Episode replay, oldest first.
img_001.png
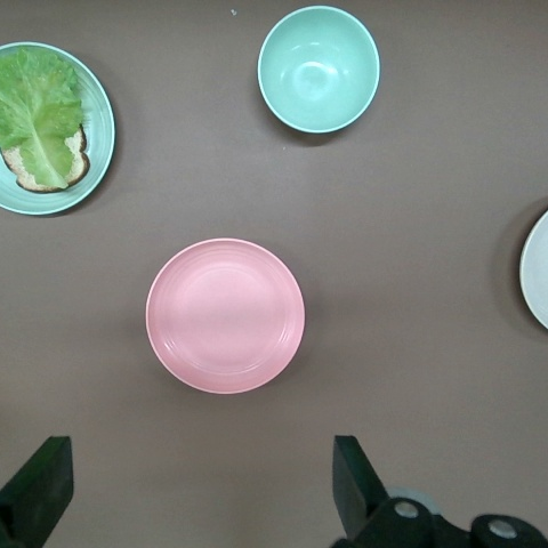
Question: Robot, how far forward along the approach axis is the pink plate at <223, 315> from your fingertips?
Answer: About 41.0 centimeters.

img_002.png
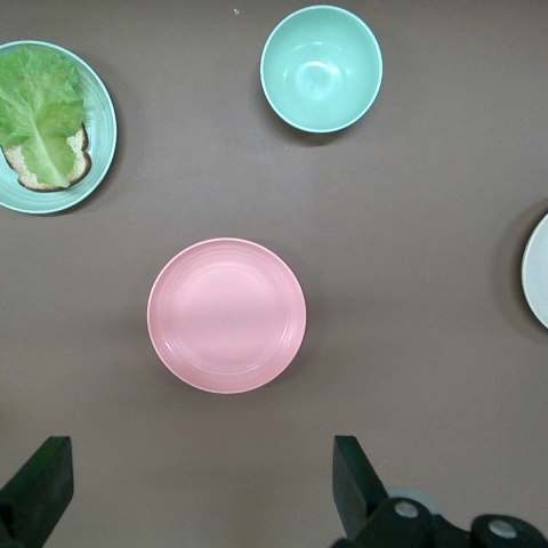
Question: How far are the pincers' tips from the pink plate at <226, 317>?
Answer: About 41.1 centimeters.

